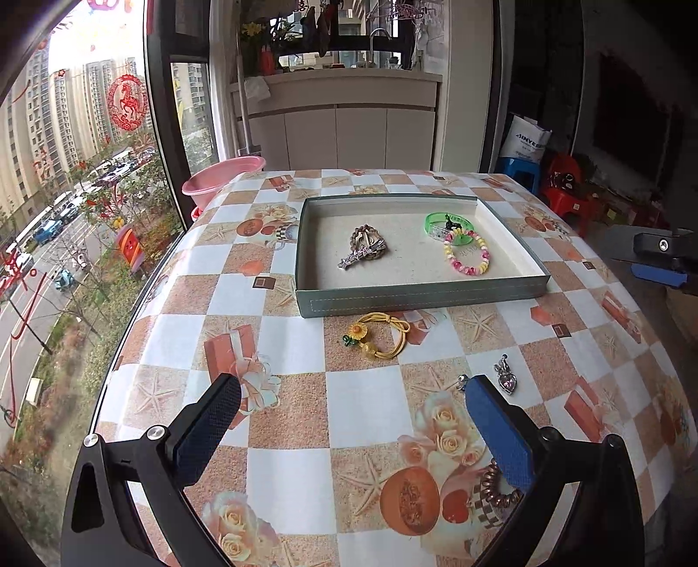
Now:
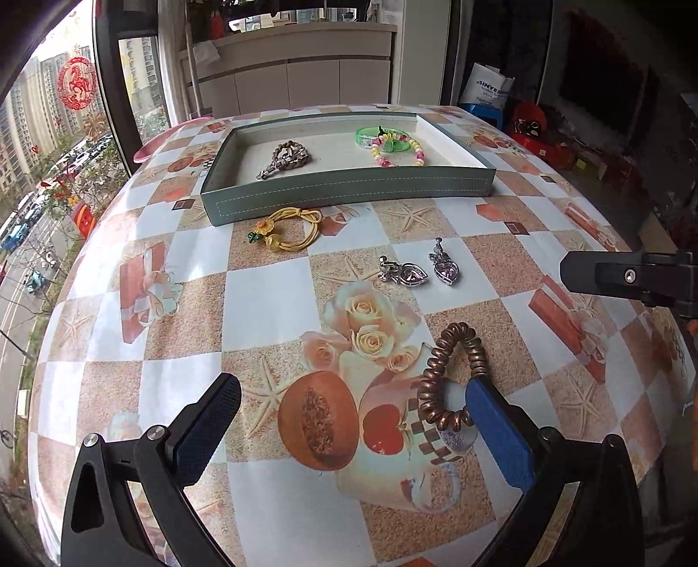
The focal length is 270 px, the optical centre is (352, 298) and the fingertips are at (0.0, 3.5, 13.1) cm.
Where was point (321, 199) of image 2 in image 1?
[406, 305]
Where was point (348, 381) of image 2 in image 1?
[434, 474]
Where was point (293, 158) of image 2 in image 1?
[373, 249]
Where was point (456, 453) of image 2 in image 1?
[501, 521]
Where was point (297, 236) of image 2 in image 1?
[387, 342]
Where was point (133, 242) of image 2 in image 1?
[214, 317]
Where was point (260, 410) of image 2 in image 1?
[365, 495]
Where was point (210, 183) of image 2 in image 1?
[299, 274]
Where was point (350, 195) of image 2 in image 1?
[431, 303]
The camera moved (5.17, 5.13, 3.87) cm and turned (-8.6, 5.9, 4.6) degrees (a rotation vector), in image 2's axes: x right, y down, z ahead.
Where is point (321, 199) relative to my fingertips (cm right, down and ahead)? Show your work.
In image 1: (406, 305)
Lens distortion: too large to triangulate
Depth ≈ 22.5 cm
Right of the camera ≈ -2.7 cm
Down from the camera ≈ -8.7 cm
From the fingertips = (right, down, depth) − fingertips = (-2.7, -8.7, 22.5) − (0.0, 3.5, 13.1) = (-2.7, -12.2, 9.4) cm
Would the fingertips close on that exact spot? no
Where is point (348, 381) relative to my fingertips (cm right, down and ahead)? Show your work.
In image 1: (434, 474)
Lens distortion: too large to triangulate
Depth ≈ 13.9 cm
Right of the camera ≈ -0.2 cm
Down from the camera ≈ 4.5 cm
From the fingertips = (right, down, depth) − fingertips = (-0.2, 4.5, 13.9) − (0.0, 3.5, 13.1) = (-0.2, 1.0, 0.8) cm
Would the fingertips close on that exact spot? maybe
